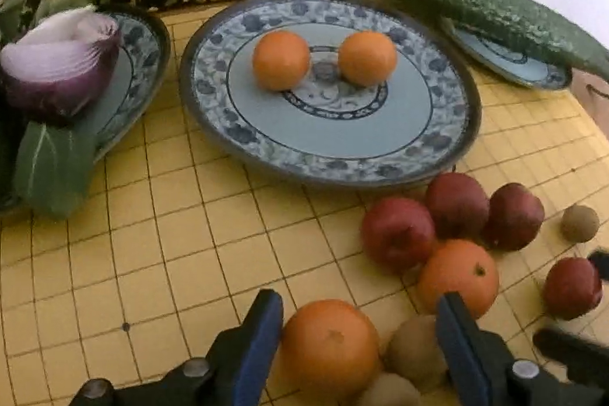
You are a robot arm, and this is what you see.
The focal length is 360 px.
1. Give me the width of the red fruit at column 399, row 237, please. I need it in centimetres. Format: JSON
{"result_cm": 2.9}
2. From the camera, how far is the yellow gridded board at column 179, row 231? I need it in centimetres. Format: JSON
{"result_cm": 14.3}
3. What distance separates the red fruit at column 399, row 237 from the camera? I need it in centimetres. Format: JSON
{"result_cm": 13.8}
